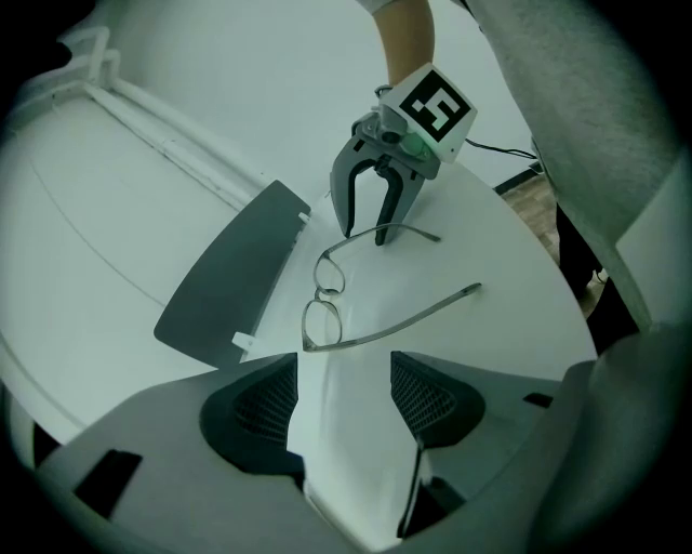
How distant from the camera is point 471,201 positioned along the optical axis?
148 mm

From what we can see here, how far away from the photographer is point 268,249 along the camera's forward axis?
0.573 m

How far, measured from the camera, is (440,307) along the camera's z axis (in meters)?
0.123

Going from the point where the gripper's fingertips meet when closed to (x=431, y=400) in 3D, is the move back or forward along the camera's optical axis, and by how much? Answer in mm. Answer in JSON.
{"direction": "back", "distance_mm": 56}

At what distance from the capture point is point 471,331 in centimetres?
9.6

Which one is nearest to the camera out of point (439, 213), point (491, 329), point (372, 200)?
point (491, 329)

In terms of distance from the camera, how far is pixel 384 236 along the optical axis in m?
0.206

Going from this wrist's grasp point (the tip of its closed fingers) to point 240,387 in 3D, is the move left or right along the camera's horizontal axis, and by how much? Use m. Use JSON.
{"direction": "left", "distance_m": 0.047}

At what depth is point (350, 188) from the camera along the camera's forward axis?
0.172m

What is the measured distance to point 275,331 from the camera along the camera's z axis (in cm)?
34.2

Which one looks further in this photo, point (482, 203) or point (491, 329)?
point (482, 203)

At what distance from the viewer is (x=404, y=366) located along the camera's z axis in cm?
7.3

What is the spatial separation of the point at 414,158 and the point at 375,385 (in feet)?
0.761

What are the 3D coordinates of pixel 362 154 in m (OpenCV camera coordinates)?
(0.017, -0.130, 0.151)

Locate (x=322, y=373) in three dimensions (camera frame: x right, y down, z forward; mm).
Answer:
(-28, 116, 176)

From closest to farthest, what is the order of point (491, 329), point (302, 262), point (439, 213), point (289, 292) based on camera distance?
1. point (491, 329)
2. point (439, 213)
3. point (289, 292)
4. point (302, 262)

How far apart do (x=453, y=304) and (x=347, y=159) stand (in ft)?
0.571

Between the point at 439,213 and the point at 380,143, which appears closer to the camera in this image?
the point at 380,143

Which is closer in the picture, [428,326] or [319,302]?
[428,326]

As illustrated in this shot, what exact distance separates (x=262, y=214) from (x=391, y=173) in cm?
59.8

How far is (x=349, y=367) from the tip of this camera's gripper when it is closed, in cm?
6.1

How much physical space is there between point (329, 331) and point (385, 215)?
16.5cm

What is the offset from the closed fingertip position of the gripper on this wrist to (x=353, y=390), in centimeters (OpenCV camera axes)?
(-0.2, 5.6, 2.7)

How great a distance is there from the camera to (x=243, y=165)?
0.666 meters

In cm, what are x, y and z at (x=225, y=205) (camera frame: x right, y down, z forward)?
(-56.0, -32.9, 62.0)

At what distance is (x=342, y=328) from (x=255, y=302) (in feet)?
1.287

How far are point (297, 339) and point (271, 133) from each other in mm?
961
